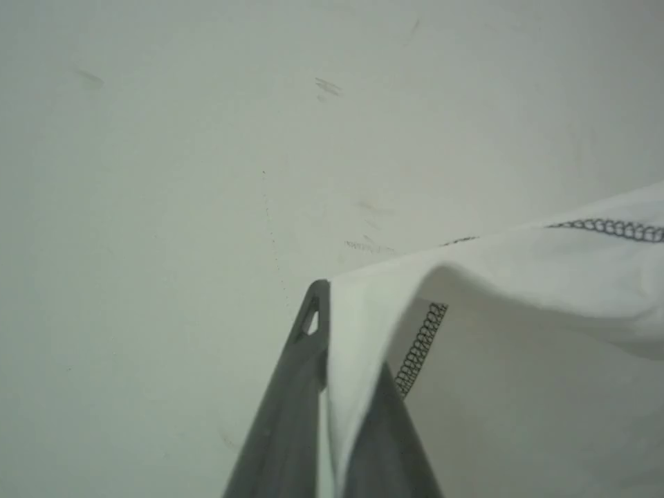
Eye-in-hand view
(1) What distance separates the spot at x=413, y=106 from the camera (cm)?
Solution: roughly 18.8 cm
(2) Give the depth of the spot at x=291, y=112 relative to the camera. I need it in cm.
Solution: roughly 18.0 cm
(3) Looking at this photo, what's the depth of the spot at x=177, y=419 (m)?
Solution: roughly 0.188 m
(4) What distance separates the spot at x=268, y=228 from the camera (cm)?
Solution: roughly 18.4 cm
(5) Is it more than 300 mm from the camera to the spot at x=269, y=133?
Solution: nope
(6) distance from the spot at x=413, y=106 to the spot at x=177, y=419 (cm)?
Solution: roughly 21.7 cm
